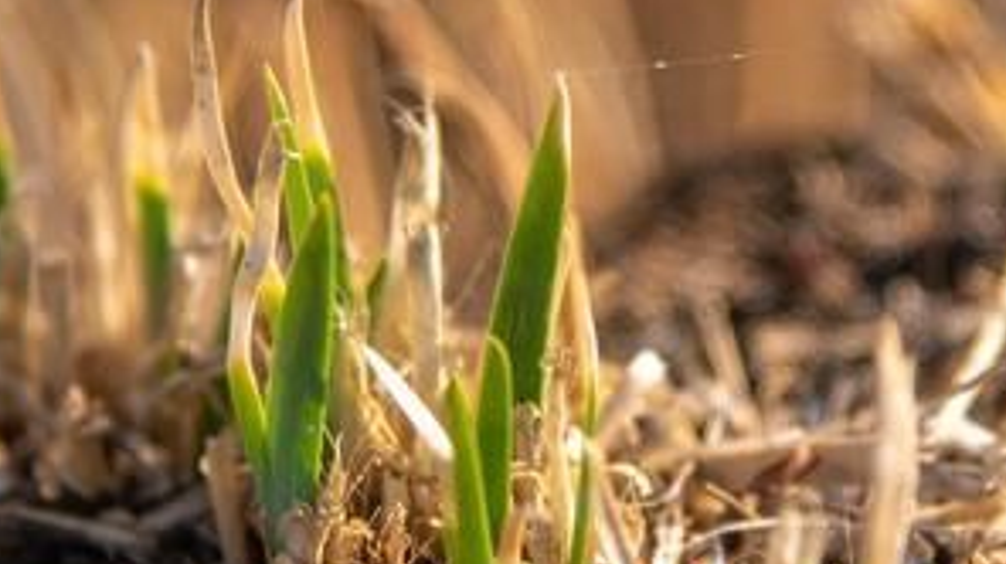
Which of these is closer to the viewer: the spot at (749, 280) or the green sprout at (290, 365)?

green sprout at (290, 365)

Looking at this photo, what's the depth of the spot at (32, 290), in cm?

31.0

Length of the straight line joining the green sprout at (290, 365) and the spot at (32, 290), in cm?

5.2

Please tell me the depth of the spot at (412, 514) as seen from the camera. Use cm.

27.7

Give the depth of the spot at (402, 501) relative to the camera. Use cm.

27.3

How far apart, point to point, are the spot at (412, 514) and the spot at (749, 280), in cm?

11.2

